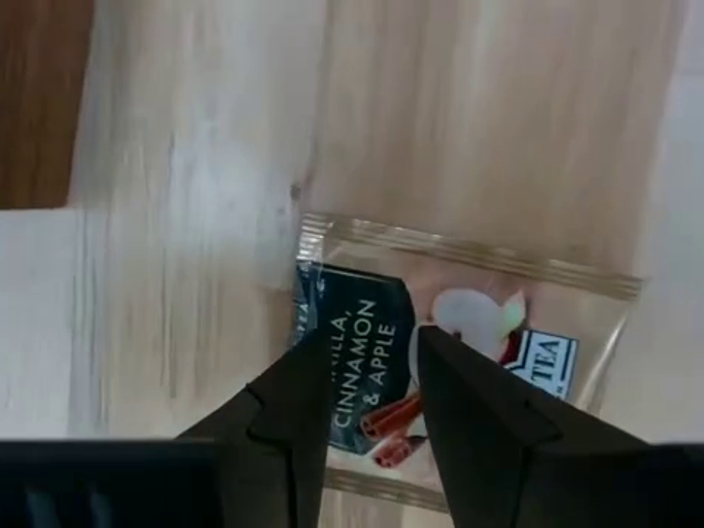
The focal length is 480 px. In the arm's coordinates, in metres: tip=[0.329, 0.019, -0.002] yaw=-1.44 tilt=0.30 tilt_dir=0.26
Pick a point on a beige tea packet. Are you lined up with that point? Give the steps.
Beige tea packet: pixel (392, 279)
Going straight down, the gripper lands at: (378, 349)
Offset right in the picture ≈ 0.003 m
Offset up in the picture ≈ 0.017 m
Picture right, in the arm's axes = (cos(yaw), sin(yaw)) = (cos(-1.44), sin(-1.44)) = (0.130, -0.991)
Picture up, in the arm's axes = (-sin(yaw), cos(yaw)) = (0.991, 0.130)
Move = offset right × picture right + offset up × picture up = 0.003 × (0.130, -0.991) + 0.017 × (0.991, 0.130) = (0.017, -0.001) m
Target = tip + move = (0.329, 0.019) + (0.017, -0.001) = (0.346, 0.018) m
Distance to move = √(0.017² + (-0.001)²) = 0.017 m
Lined up (within 0.02 m)? 0.017 < 0.02, so yes
